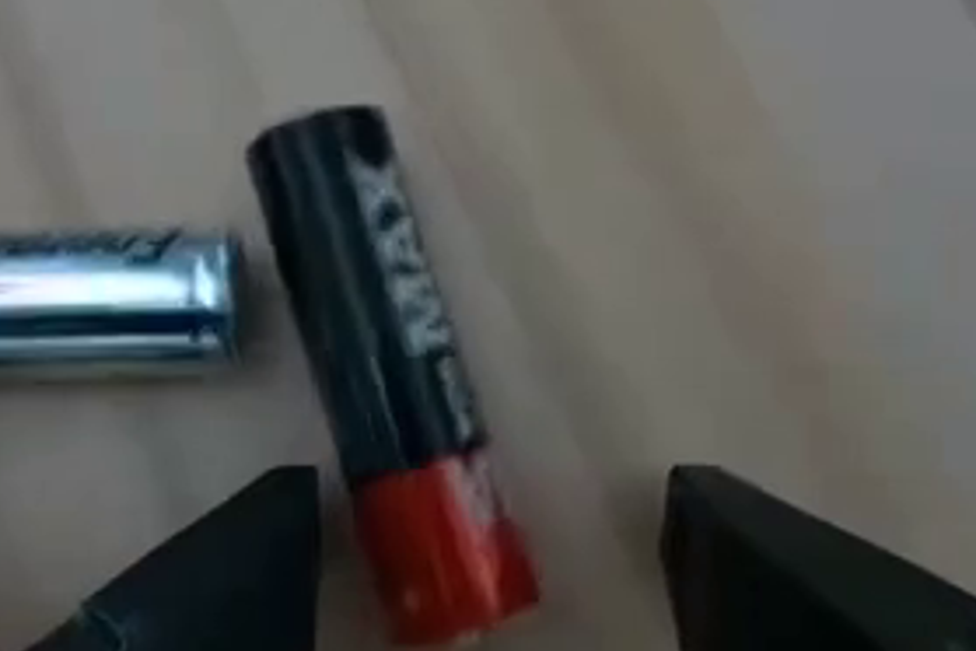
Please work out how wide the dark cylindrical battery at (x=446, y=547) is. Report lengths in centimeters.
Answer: 1.3 centimeters.
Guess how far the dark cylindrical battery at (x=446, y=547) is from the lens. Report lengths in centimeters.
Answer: 10.0 centimeters.
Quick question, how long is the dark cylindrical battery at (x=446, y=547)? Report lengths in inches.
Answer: 1.9 inches.
